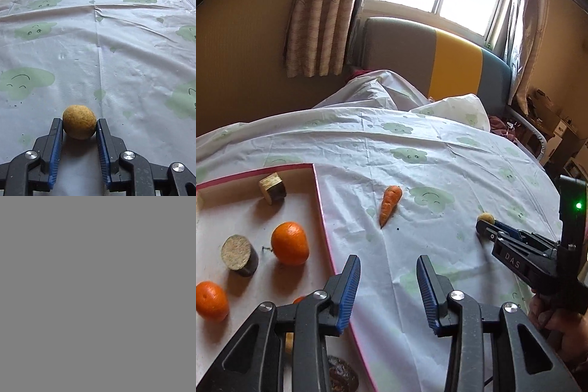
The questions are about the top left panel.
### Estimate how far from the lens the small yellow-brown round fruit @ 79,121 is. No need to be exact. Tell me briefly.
11 centimetres.

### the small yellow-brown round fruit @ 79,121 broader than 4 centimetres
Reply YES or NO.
NO

